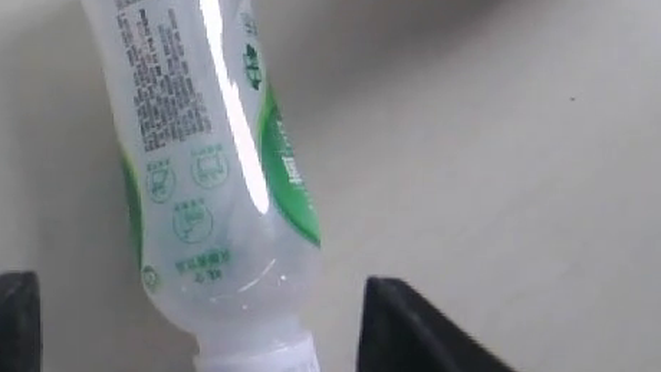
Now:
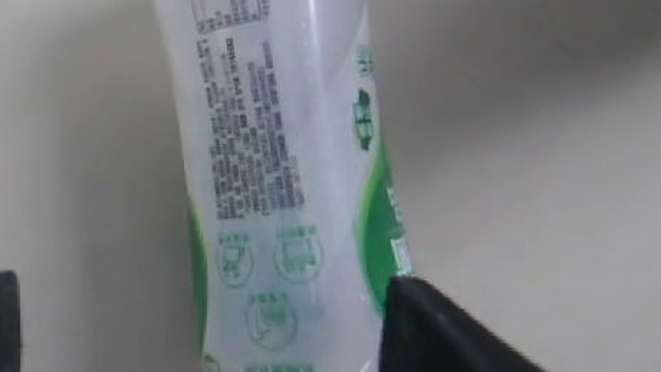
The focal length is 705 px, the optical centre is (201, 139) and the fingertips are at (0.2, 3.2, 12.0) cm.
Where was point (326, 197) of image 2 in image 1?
[228, 120]
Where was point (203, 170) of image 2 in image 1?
[130, 120]
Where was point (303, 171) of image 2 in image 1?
[208, 103]
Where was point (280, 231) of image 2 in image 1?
[194, 151]
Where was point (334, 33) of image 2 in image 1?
[222, 0]
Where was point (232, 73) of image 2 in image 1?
[146, 36]
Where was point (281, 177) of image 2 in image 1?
[191, 110]
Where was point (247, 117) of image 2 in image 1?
[161, 67]
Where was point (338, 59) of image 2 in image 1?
[227, 20]
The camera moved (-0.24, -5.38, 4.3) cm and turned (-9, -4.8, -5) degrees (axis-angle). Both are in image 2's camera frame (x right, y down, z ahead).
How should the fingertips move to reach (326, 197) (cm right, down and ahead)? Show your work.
In image 1: (228, 120)
Lens distortion: small
Without the rotation = (228, 120) rotated by (9, 4.8, 5) degrees = (295, 12)
Shift in y = 12 - 197 = -185 px
Pixels from centre = 12 - 139 = -127 px
Depth = (focal length * move down - pixels from centre * move ahead) / shift = (705 * (-5.38) - (-127) * 4.3) / (-185) = (-3792.9 - (-546.1)) / (-185) = -3246.8 / (-185) = 17.6 cm
Right of the camera = (x - centre x) * depth / focal length = (326 - 201) * 17.6 / 705 = 3.1 cm
Down from the camera = (y - centre y) * depth / focal length = (197 - 139) * 17.6 / 705 = 1.4 cm
From the fingertips = (right, down, depth) - fingertips = (3.1, 1.4, 17.6) - (0.2, 3.2, 12.0) = (2.9, -1.8, 5.6) cm
Between the fingers? no
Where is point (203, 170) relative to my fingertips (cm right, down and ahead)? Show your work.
In image 1: (130, 120)
Lens distortion: small
Without the rotation = (130, 120) rotated by (9, 4.8, 5) degrees = (195, 5)
Shift in y = 5 - 170 = -165 px
Pixels from centre = 5 - 139 = -134 px
Depth = (focal length * move down - pixels from centre * move ahead) / shift = (705 * (-5.38) - (-134) * 4.3) / (-165) = (-3792.9 - (-576.2)) / (-165) = -3216.7 / (-165) = 19.5 cm
Right of the camera = (x - centre x) * depth / focal length = (203 - 201) * 19.5 / 705 = 0.1 cm
Down from the camera = (y - centre y) * depth / focal length = (170 - 139) * 19.5 / 705 = 0.9 cm
From the fingertips = (right, down, depth) - fingertips = (0.1, 0.9, 19.5) - (0.2, 3.2, 12.0) = (-0.1, -2.3, 7.5) cm
Between the fingers? no
